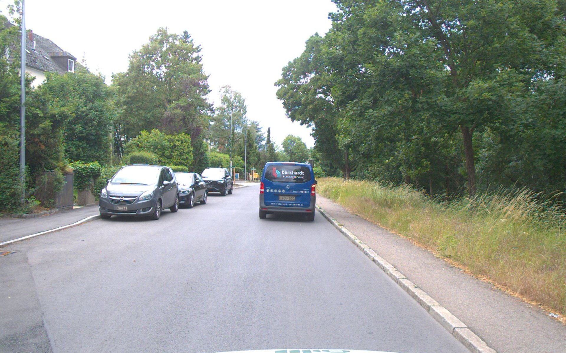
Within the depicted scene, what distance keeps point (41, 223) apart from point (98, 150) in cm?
1342

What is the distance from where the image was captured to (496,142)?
18.6 meters

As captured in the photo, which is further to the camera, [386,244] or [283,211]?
[283,211]

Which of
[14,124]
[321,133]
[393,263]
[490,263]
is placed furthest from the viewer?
[321,133]

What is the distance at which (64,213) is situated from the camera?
14.5m

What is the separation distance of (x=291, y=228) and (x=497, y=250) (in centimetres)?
686

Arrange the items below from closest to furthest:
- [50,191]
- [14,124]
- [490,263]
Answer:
[490,263], [14,124], [50,191]

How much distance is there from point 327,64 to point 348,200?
705 centimetres

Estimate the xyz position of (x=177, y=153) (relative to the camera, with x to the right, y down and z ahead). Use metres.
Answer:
(-9.78, -1.71, 42.23)

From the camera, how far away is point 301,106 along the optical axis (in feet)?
184

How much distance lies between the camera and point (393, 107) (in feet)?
48.9

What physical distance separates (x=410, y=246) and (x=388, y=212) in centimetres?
461

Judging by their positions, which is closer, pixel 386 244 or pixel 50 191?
pixel 386 244

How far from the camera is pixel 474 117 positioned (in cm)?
1544

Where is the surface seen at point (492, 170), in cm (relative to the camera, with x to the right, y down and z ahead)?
(1084, -14, 2521)

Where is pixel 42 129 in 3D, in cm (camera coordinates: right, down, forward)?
(-734, -126, 1425)

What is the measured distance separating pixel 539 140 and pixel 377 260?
9905 millimetres

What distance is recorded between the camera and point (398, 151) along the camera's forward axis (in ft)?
59.4

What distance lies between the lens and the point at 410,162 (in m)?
20.9

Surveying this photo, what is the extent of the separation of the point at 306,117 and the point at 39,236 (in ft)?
143

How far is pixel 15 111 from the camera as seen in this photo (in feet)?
46.8

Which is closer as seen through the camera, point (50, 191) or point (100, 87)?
point (50, 191)

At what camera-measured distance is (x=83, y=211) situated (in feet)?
50.4
